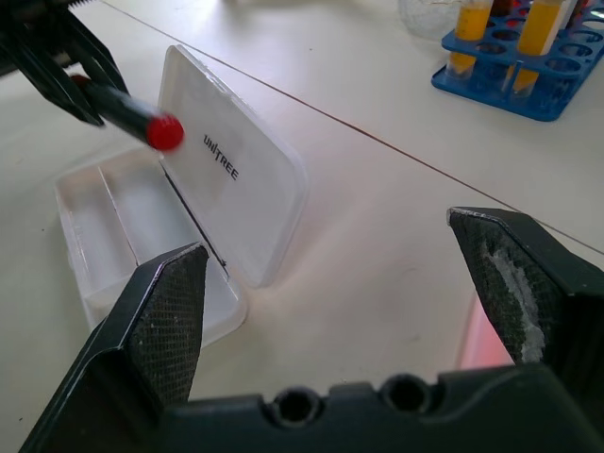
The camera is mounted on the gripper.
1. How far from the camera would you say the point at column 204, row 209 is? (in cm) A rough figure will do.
25 cm
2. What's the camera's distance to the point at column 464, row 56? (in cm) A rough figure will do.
36 cm
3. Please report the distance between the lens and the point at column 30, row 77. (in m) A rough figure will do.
0.20 m
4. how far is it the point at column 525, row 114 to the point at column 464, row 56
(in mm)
81 mm
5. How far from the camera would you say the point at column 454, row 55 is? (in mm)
369 mm
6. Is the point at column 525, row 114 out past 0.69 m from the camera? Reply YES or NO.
NO
